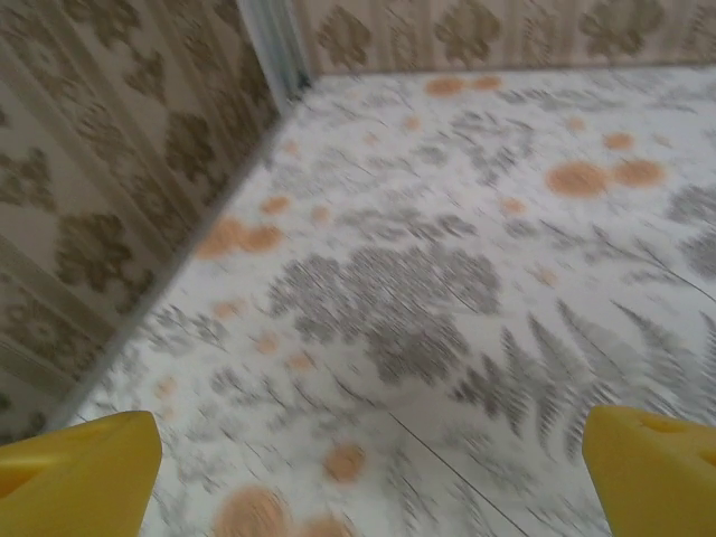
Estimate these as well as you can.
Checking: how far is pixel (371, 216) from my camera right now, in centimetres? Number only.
34.0
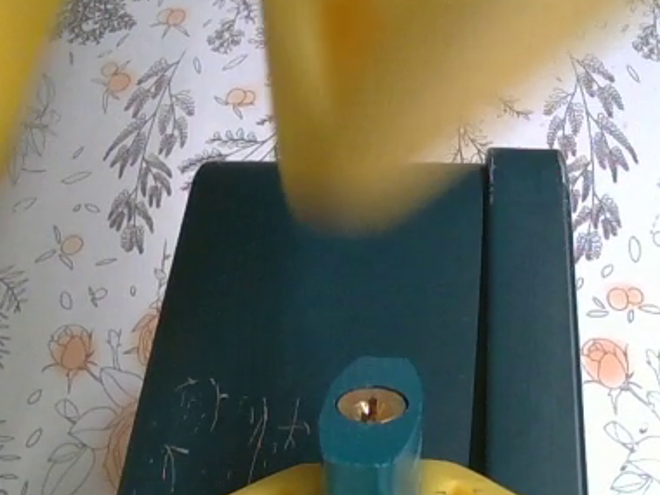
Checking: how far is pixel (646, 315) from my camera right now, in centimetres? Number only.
24.9
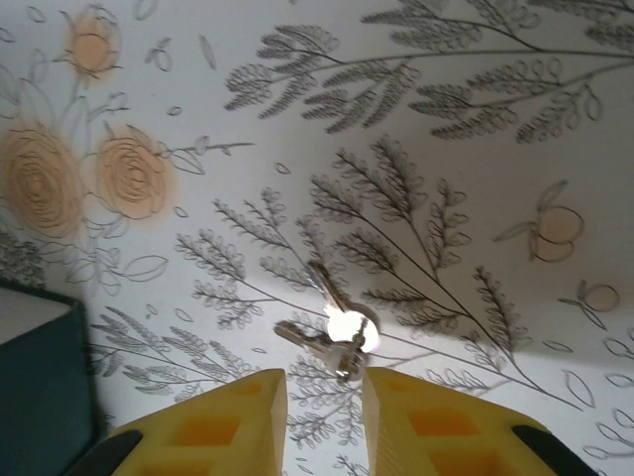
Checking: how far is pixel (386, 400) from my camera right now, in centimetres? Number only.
7.3
